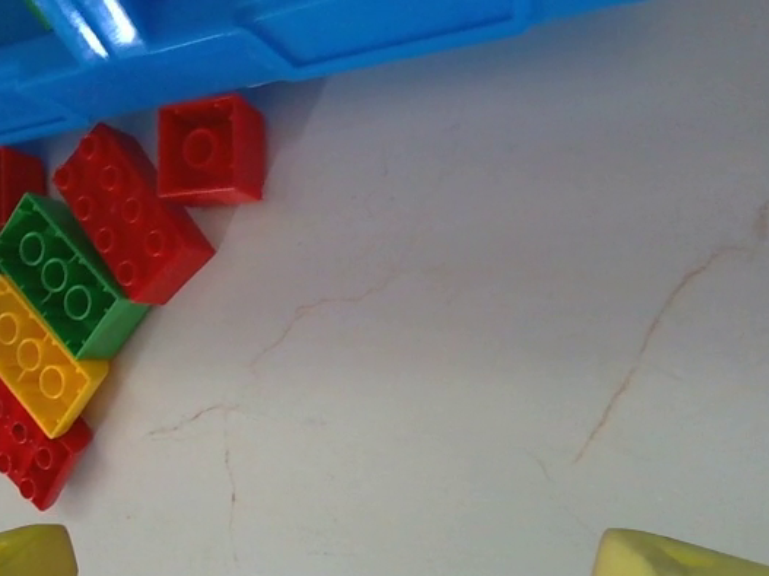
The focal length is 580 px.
1. Which way, right or left, should you tell someone standing in front of the camera and facing it to turn so the yellow lego at pixel (53, 382) is straight ahead? Answer in JSON.
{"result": "right"}
2. If someone looks at a mirrored copy of this photo, which side, right or left, should they search for the green brick at pixel (43, 248)? Answer in JSON.
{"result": "right"}
3. Which side of the image, left or right, is nearer to the green brick at pixel (43, 248)? Answer in JSON.
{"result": "left"}
4. Pushing the yellow lego at pixel (53, 382) from its left side in the image, would it travel toward the edge or the middle of the photo? Answer in JSON.
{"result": "the middle"}
